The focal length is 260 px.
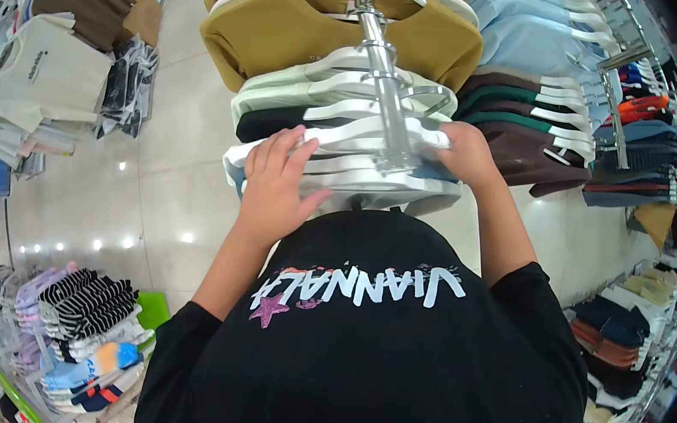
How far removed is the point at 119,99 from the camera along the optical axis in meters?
1.11

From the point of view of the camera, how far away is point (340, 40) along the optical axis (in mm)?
380

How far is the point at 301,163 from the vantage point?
0.33 meters

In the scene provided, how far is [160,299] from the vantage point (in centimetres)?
153.5

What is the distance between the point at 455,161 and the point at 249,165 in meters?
0.31

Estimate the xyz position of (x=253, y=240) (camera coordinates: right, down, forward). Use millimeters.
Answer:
(-116, 39, 347)

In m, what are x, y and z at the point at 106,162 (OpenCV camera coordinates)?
(-1.745, -0.397, 1.393)

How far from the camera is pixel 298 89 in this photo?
1.324ft

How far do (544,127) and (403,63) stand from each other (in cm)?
36.8

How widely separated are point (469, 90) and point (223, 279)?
64.3 centimetres

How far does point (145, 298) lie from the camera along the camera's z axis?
1.52 m

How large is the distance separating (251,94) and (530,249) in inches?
21.58

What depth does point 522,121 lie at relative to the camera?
469 mm

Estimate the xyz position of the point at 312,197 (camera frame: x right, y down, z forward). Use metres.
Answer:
(-0.036, -0.020, 0.374)

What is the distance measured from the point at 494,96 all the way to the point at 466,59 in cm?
18.9

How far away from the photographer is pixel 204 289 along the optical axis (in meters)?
0.33

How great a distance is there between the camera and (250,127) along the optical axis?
490mm
